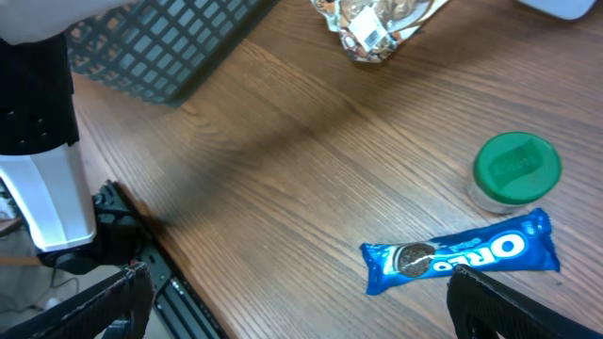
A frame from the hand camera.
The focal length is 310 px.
In the pointing direction, the distance still to close between the jaws and the printed barcode is 40.2 centimeters.
Seen from the camera, the blue cookie packet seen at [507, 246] lies at a depth of 29.7 centimeters.
The left/right gap between the gripper fingers and the printed barcode measures 10.2 centimeters to the right.
I need to move sideways to line up with the blue cookie packet, and the move is 20.3 centimeters to the right.
